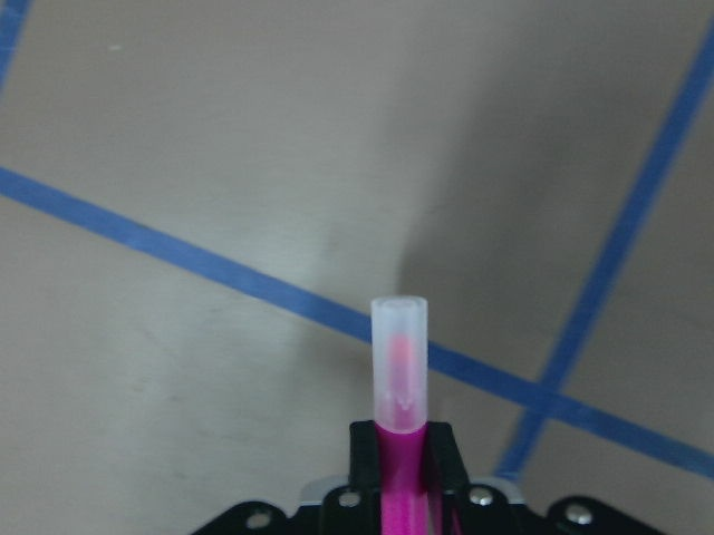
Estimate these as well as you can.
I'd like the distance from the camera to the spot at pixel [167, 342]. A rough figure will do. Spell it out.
Twenty-one centimetres.
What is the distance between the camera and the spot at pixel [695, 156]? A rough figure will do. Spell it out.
Twenty centimetres.
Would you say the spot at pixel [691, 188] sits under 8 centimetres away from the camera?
No.
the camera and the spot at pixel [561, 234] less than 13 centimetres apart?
No.
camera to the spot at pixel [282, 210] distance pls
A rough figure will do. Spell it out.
Twenty centimetres.
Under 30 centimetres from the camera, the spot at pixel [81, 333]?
Yes.
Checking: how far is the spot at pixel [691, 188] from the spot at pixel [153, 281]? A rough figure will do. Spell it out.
Twenty-one centimetres.
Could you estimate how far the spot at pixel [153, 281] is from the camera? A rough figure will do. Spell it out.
Twenty centimetres.
